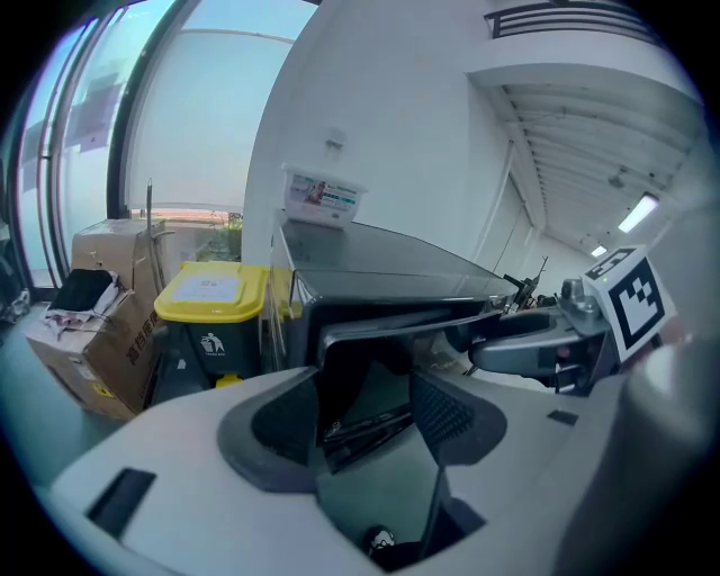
Out of the spot at pixel (372, 318) and the spot at pixel (449, 381), which is closer in?
the spot at pixel (449, 381)
Any idea how far the spot at pixel (431, 232) is from the spot at pixel (372, 318)?
The distance is about 1399 millimeters.
I need the depth offset of the spot at pixel (241, 152) relative to the spot at pixel (330, 305), please.
By about 574 millimeters.
With the spot at pixel (431, 232) as zero, what's the depth of the spot at pixel (513, 239)?
The spot at pixel (513, 239) is 1509 millimeters farther back.
depth from camera for the spot at pixel (386, 333)
About 94 millimeters from the camera.
